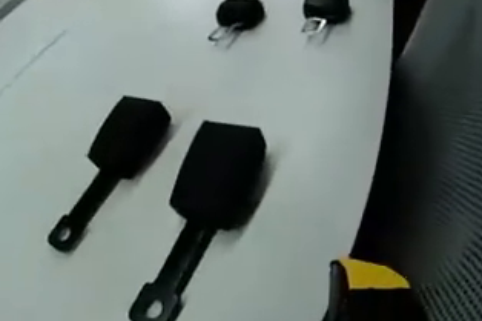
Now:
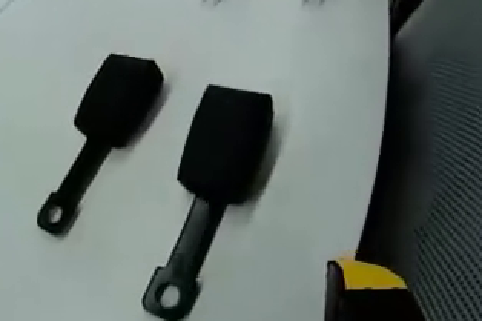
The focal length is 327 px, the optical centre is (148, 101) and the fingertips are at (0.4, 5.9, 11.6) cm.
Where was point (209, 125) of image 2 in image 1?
[202, 156]
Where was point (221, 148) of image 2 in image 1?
[210, 176]
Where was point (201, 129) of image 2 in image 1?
[195, 160]
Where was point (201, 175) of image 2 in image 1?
[193, 201]
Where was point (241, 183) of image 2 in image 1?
[230, 208]
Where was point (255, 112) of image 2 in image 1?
[246, 144]
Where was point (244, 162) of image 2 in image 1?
[234, 188]
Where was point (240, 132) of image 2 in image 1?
[230, 162]
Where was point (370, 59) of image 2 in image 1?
[369, 87]
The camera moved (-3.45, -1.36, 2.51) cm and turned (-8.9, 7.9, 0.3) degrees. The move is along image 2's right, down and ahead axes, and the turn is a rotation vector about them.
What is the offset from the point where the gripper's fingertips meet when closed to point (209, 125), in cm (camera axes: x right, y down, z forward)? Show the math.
Same point in image 1: (202, 156)
Lens distortion: small
Without the rotation = (202, 156) rotated by (8.9, -7.9, -0.3) degrees = (156, 104)
Disparity in x = 156 - 209 = -53 px
Pixels from centre = 156 - 148 = 8 px
Depth = (focal length * move right - pixels from centre * move ahead) / disparity = (327 * (-3.45) - 8 * 2.51) / (-53) = (-1128.15 - 20.08) / (-53) = -1148.23 / (-53) = 21.7 cm
Right of the camera = (x - centre x) * depth / focal length = (209 - 148) * 21.7 / 327 = 4.0 cm
Down from the camera = (y - centre y) * depth / focal length = (125 - 101) * 21.7 / 327 = 1.6 cm
From the fingertips = (right, down, depth) - fingertips = (4.0, 1.6, 21.7) - (0.4, 5.9, 11.6) = (3.6, -4.3, 10.1) cm
Would closing now pinch that exact spot? no
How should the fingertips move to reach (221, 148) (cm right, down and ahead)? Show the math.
Same point in image 1: (210, 176)
Lens distortion: small
Without the rotation = (210, 176) rotated by (8.9, -7.9, -0.3) degrees = (163, 123)
Disparity in x = 163 - 221 = -58 px
Pixels from centre = 163 - 148 = 15 px
Depth = (focal length * move right - pixels from centre * move ahead) / disparity = (327 * (-3.45) - 15 * 2.51) / (-58) = (-1128.15 - 37.65) / (-58) = -1165.8 / (-58) = 20.1 cm
Right of the camera ~ 4.7 cm
Down from the camera ~ 3.0 cm
From the fingertips = (right, down, depth) - fingertips = (4.7, 3.0, 20.1) - (0.4, 5.9, 11.6) = (4.3, -2.9, 8.5) cm
Would closing now pinch that exact spot? no
